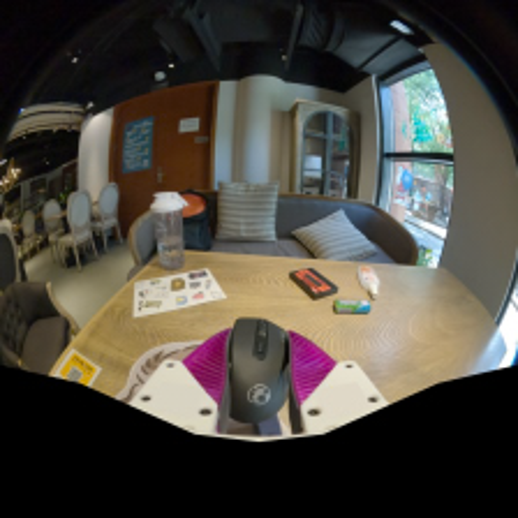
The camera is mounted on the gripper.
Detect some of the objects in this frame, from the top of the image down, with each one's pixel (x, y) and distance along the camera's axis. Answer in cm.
- glass door cabinet: [324, 160], 216.4 cm
- clear plastic water bottle: [167, 206], 47.5 cm
- striped pillow: [246, 211], 139.1 cm
- black backpack: [195, 216], 127.8 cm
- striped pillow: [334, 237], 126.8 cm
- gray sofa: [394, 243], 121.8 cm
- white glue bottle: [368, 278], 50.8 cm
- black and red box: [313, 283], 49.8 cm
- white sticker sheet: [183, 290], 47.2 cm

